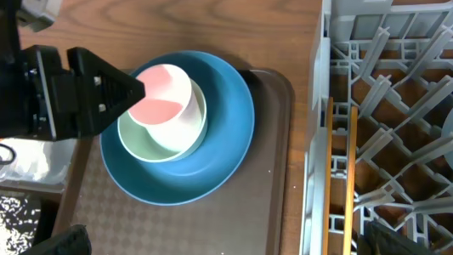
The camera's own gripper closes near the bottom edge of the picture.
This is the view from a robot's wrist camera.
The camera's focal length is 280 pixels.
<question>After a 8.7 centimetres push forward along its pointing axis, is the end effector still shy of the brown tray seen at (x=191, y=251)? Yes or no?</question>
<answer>Yes.</answer>
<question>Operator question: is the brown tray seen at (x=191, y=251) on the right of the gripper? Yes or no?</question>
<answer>No.</answer>
